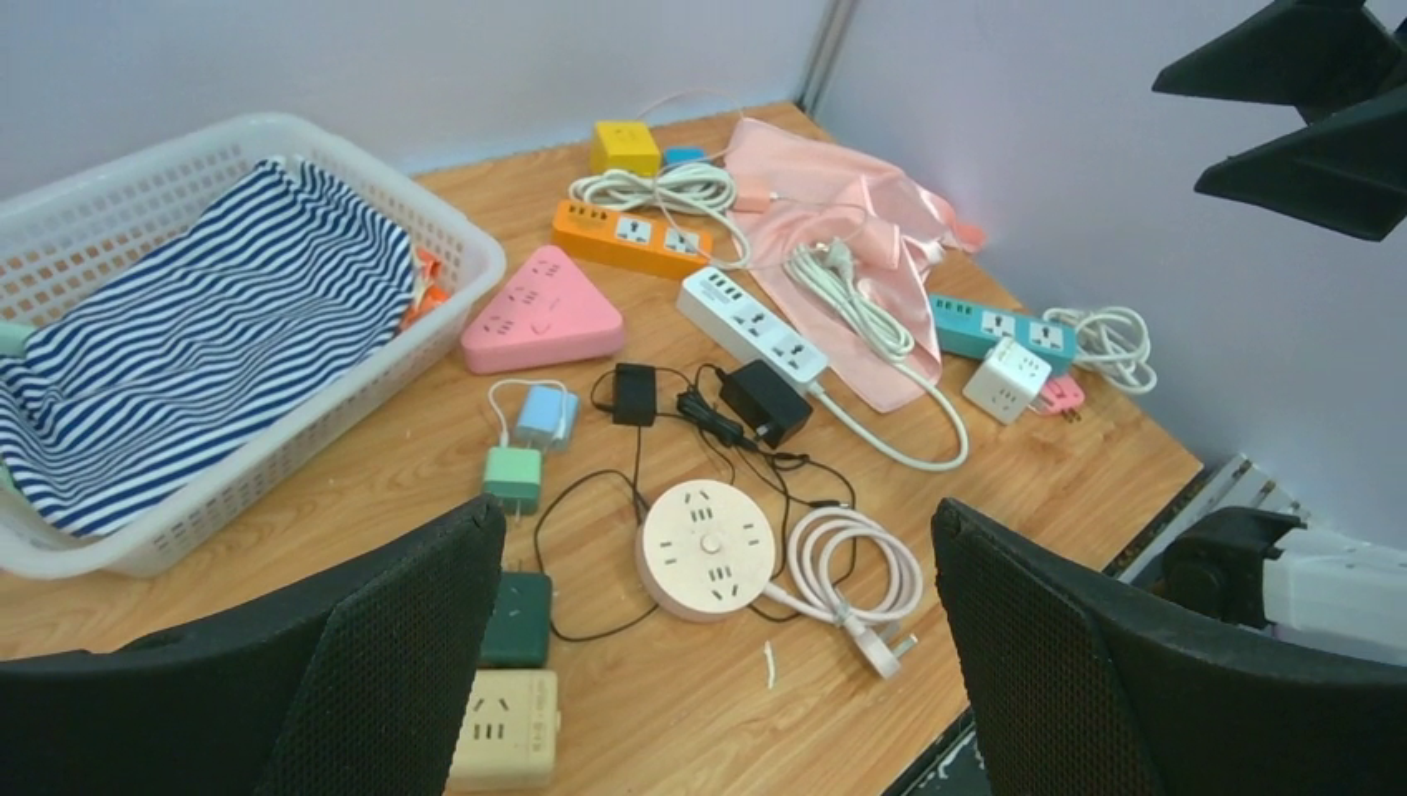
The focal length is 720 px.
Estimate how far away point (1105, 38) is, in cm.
73.2
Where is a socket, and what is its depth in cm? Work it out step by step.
Position in the image: (754, 335)
Opposite edges: (686, 280), (813, 382)
Apparent span = sqrt((813 - 686)^2 + (382 - 280)^2) = 163 px
Real span: about 15.8 cm
Depth = focal length * real span / apparent span = 720 * 15.8 / 163 = 69.8 cm
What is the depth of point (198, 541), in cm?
45.7
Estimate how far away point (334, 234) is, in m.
0.58
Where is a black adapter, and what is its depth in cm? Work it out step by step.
Position in the image: (759, 397)
Opposite edges: (735, 371), (796, 432)
Apparent span = sqrt((796 - 735)^2 + (432 - 371)^2) = 86 px
Real span: about 7.6 cm
Depth = focal length * real span / apparent span = 720 * 7.6 / 86 = 63.6 cm
